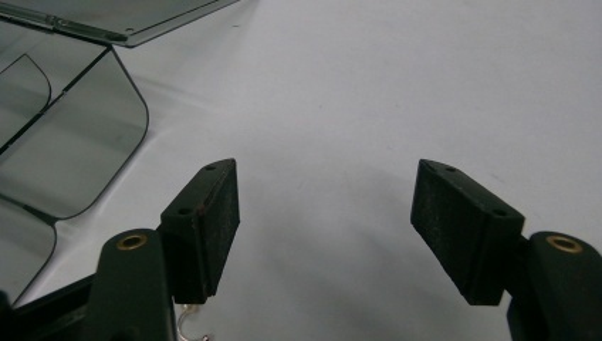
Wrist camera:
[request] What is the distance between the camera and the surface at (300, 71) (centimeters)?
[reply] About 16.8 cm
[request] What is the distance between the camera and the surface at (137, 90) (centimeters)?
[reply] About 16.2 cm
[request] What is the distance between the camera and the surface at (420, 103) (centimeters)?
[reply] About 15.6 cm
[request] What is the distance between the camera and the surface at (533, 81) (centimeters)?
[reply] About 16.2 cm
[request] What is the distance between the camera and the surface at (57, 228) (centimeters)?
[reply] About 12.5 cm
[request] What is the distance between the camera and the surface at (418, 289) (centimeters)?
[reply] About 11.1 cm
